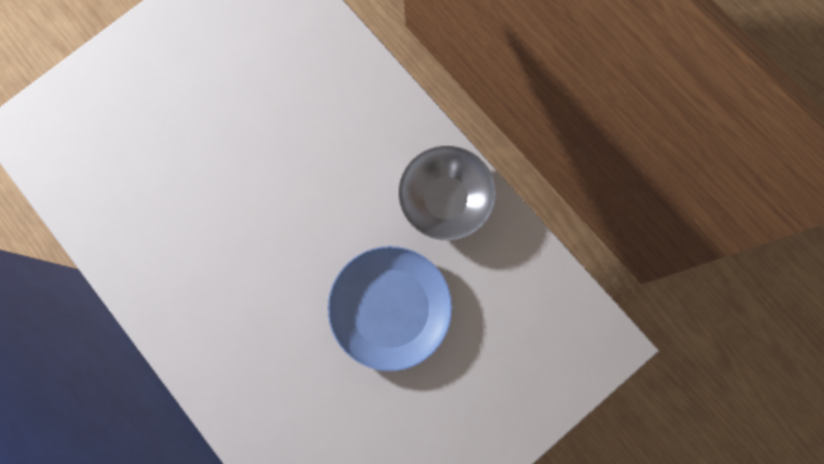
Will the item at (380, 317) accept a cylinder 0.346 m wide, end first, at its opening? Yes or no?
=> no
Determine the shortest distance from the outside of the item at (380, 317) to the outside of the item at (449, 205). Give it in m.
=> 0.027
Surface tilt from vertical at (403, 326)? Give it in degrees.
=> 90
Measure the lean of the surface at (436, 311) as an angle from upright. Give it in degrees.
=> 63
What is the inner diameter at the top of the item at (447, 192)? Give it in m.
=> 0.130
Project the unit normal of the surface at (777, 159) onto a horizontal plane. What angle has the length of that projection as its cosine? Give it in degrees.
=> 0
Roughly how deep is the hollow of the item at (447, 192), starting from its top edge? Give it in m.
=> 0.033
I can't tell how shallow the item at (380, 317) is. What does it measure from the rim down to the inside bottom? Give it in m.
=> 0.020
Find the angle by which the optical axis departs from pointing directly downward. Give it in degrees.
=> 11
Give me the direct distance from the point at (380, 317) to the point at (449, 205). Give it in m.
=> 0.183
